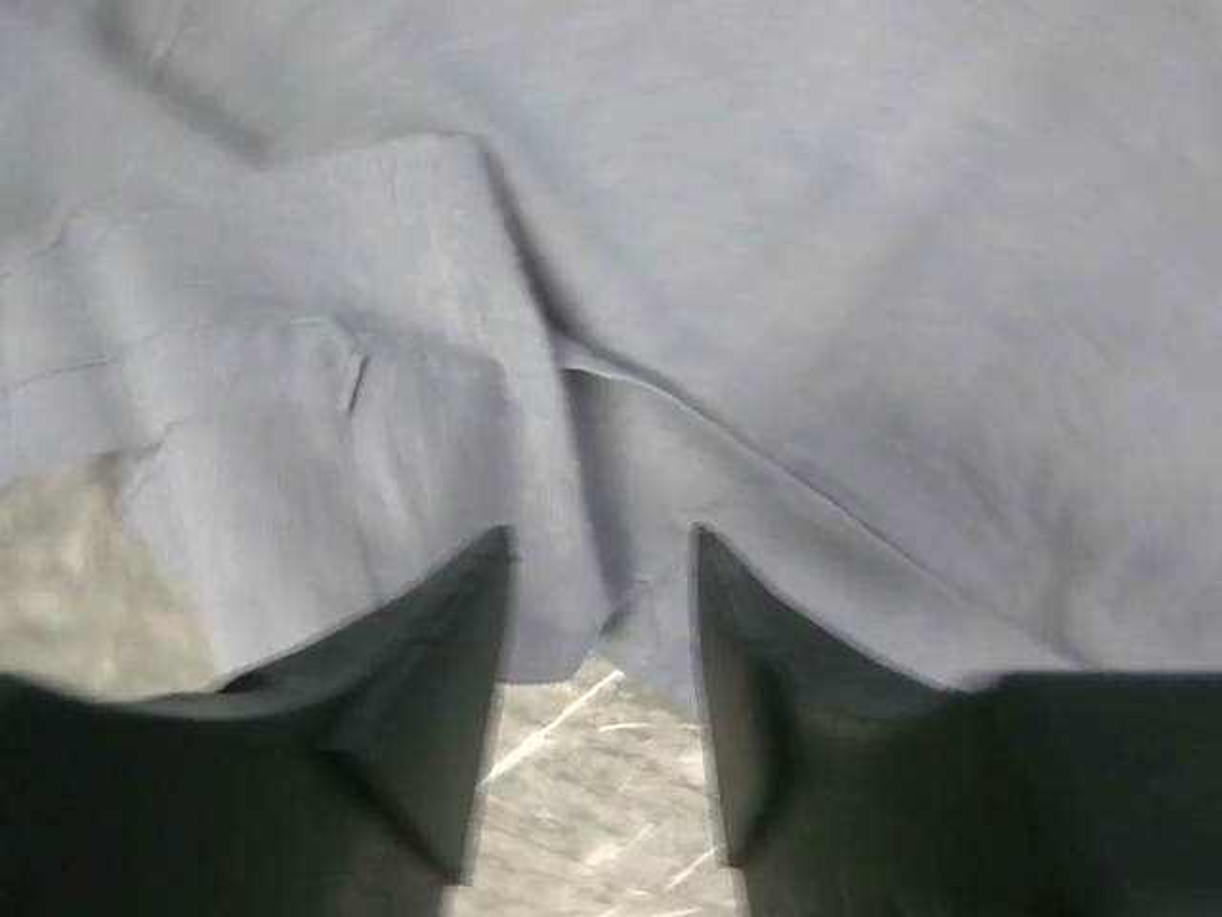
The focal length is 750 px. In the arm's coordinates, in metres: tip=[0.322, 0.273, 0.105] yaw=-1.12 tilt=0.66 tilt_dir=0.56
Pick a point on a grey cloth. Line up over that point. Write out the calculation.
Grey cloth: pixel (842, 285)
Where the gripper would land: (635, 458)
Error right in the picture ~ 0.059 m
Error up in the picture ~ 0.051 m
Picture right, in the arm's axes = (cos(yaw), sin(yaw)) = (cos(-1.12), sin(-1.12)) = (0.436, -0.900)
Picture up, in the arm's axes = (-sin(yaw), cos(yaw)) = (0.900, 0.436)
Move = error right * picture right + error up * picture up = 0.059 * (0.436, -0.900) + 0.051 * (0.900, 0.436) = (0.072, -0.031) m
Goal = tip + move = (0.322, 0.273) + (0.072, -0.031) = (0.394, 0.242) m
Distance to move = sqrt(0.072**2 + (-0.031)**2) = 0.078 m
Lined up to begin with (within 0.02 m)? 0.078 >= 0.02, so no
